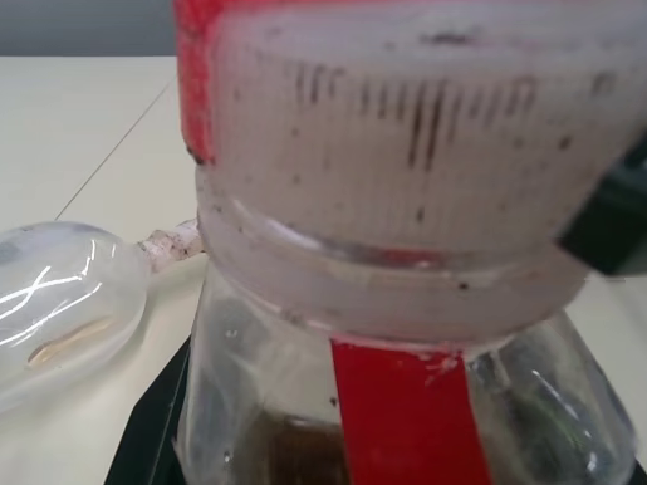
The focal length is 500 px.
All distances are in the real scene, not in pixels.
Distance (point (x=422, y=83), point (x=19, y=264)): 18 centimetres.
sensor-to-point (x=555, y=87) distance: 12 centimetres.
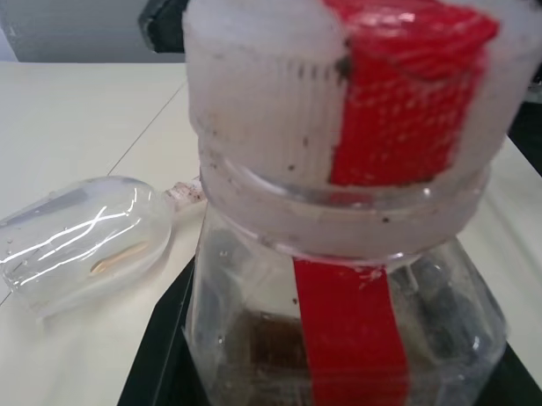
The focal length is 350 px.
Distance (point (x=47, y=223), point (x=101, y=254)): 4 centimetres.
sensor-to-point (x=183, y=349) distance: 6 centimetres.
